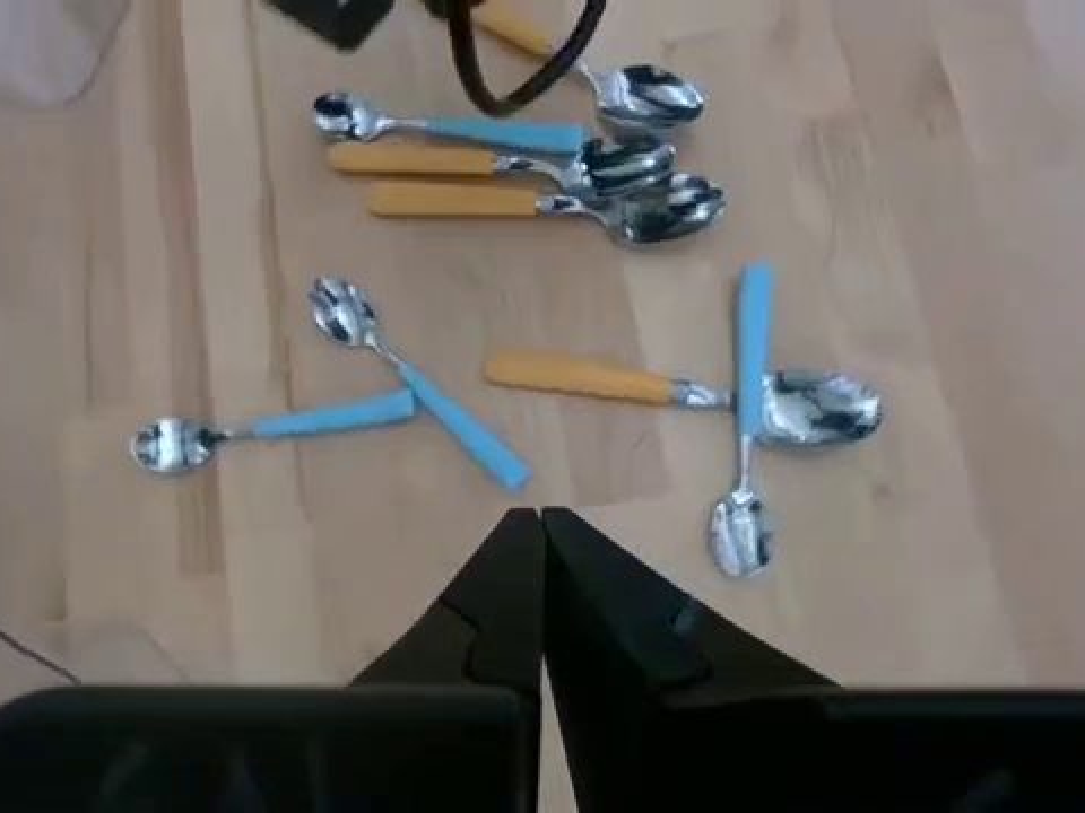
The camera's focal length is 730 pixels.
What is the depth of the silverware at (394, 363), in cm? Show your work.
Actual size ≈ 15.6 cm
Edges: (314, 283), (517, 486)
Size in the image = √((517 - 314)² + (486 - 283)²) = 287 px
Distance from the camera = focal length × actual size / size in the image = 730 × 15.6 / 287 = 39.7 cm
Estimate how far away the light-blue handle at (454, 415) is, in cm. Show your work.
Actual size ≈ 9.3 cm
Edges: (400, 361), (523, 484)
Size in the image = √((523 - 400)² + (484 - 361)²) = 174 px
Distance from the camera = focal length × actual size / size in the image = 730 × 9.3 / 174 = 39.0 cm
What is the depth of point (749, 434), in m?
0.358
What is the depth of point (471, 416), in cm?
38.3
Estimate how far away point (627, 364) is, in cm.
38.0
